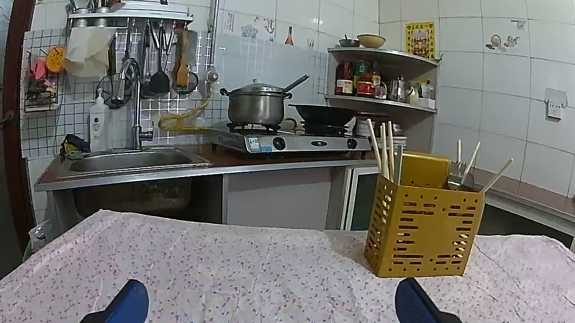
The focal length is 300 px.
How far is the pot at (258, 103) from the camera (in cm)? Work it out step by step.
Actual size ≈ 17.5 cm
Edges: (264, 83), (268, 125)
Apparent size = √((268 - 264)² + (125 - 83)²) = 42 px
Distance = focal length · actual size / apparent size = 300 · 17.5 / 42 = 125.0 cm
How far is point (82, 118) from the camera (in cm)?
114.0
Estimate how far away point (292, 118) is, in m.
1.691
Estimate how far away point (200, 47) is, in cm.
132.2
